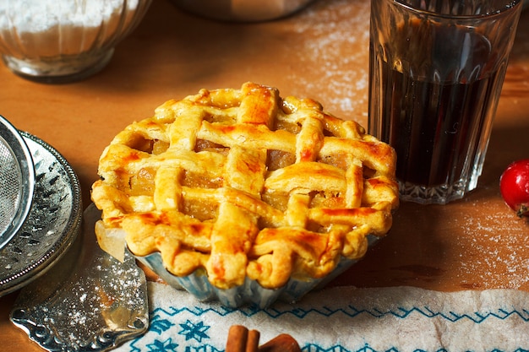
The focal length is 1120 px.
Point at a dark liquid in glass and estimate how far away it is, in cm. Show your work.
Pixel: (434, 102)
Opposite edges: (426, 185), (443, 28)
Apparent size = √((443 - 426)² + (185 - 28)²) = 158 px
True size ≈ 8.2 cm
Distance = focal length · true size / apparent size = 1120 · 8.2 / 158 = 58.1 cm
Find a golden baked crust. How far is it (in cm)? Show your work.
Pixel: (247, 186)
Opposite edges: (97, 181), (396, 192)
Apparent size = √((396 - 97)² + (192 - 181)²) = 299 px
True size ≈ 14.3 cm
Distance = focal length · true size / apparent size = 1120 · 14.3 / 299 = 53.6 cm
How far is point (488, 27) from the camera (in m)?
0.556
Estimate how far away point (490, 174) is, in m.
0.634
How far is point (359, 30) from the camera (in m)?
0.771
